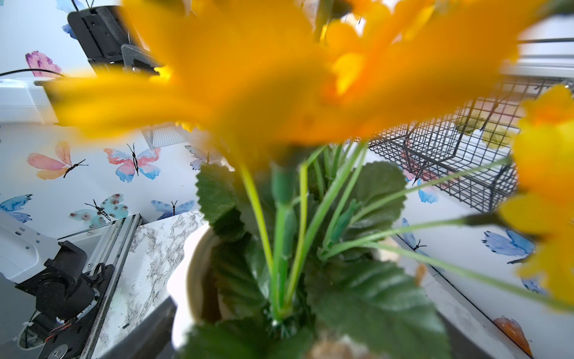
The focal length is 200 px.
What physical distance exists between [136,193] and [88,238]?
0.178 metres

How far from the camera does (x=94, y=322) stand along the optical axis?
1.391 feet

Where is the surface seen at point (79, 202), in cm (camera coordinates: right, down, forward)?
(-64.9, 7.1, 62.1)

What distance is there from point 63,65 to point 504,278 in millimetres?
1033

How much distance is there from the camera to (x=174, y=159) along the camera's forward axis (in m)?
0.681

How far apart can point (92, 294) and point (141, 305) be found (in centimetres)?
10.9

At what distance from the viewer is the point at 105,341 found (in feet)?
1.304

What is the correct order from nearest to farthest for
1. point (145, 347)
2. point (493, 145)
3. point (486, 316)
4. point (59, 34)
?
1. point (145, 347)
2. point (493, 145)
3. point (486, 316)
4. point (59, 34)

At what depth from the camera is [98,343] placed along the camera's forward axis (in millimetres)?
397

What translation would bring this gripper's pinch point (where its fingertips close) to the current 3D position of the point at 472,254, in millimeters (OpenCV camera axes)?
(366, 91, 305)

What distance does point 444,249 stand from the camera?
0.452 metres

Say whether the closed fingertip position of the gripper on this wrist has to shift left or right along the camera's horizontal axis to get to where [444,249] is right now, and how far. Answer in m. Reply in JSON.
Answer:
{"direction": "right", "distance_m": 0.350}

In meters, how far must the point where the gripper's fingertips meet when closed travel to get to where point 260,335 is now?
0.034

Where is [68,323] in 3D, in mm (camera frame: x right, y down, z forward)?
(-456, 279, 415)

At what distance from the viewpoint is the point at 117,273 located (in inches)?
20.44

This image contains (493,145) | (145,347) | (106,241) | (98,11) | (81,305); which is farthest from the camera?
(106,241)

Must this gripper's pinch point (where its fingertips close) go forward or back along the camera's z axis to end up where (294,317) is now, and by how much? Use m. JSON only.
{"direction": "back", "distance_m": 0.024}

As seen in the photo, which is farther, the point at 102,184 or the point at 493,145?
the point at 102,184

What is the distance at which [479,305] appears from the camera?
1.324 feet

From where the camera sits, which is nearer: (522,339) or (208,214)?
(208,214)

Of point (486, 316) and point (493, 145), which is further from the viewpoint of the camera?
point (486, 316)

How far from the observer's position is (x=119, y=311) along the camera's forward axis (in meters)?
0.443

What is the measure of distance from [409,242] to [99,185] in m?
0.928

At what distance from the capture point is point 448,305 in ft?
1.337

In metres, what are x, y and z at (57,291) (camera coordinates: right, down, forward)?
(-0.437, 0.200, 0.380)

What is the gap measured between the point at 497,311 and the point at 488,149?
11.38 inches

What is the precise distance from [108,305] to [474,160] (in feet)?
2.637
